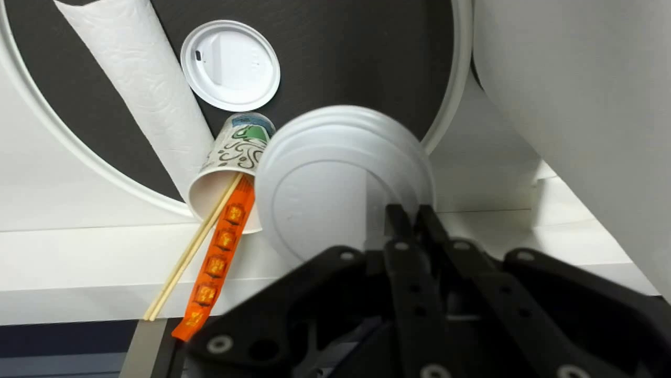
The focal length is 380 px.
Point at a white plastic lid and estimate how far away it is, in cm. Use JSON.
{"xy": [320, 195], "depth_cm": 17.7}
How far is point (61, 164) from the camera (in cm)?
47.7
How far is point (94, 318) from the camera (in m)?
0.590
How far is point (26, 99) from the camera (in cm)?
38.2
